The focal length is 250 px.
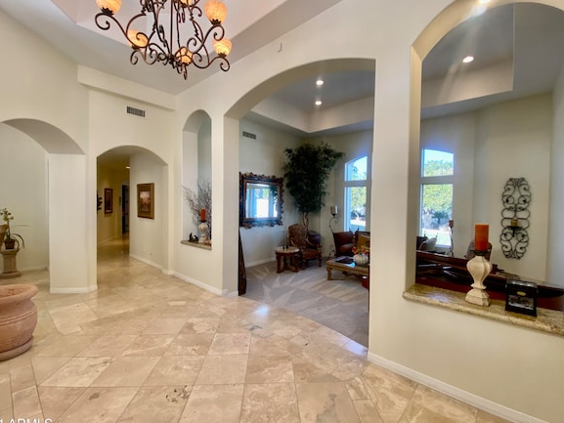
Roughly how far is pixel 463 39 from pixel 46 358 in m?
6.37

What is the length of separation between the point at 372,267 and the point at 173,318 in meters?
2.62

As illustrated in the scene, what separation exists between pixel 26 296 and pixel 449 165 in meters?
7.32

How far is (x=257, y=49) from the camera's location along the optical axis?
11.5 feet

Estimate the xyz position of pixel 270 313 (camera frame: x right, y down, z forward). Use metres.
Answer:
(-0.16, 1.42, 3.55)

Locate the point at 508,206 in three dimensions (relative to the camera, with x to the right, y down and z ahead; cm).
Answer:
(426, -9, 467)

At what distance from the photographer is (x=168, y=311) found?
141 inches

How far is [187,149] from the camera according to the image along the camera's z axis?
5.03 m

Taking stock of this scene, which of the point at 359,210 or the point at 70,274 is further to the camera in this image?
the point at 359,210

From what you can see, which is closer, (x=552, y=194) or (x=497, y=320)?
(x=497, y=320)

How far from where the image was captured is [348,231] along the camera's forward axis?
7223 mm

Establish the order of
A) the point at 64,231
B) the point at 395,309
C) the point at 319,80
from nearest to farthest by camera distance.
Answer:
the point at 395,309
the point at 64,231
the point at 319,80

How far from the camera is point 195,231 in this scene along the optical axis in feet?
17.2

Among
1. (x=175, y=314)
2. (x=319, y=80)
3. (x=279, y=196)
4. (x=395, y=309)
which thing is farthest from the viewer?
(x=279, y=196)

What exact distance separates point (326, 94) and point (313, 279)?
4115 mm

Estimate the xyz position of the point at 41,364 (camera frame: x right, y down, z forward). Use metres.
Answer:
(-2.22, 1.42, 2.39)

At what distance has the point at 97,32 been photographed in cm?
328

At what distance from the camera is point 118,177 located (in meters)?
10.6

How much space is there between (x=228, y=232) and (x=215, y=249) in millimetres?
373

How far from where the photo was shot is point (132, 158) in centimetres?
683

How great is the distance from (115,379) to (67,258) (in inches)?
116

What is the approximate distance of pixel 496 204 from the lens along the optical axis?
4.84 metres

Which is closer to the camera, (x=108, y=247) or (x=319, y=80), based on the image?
(x=319, y=80)
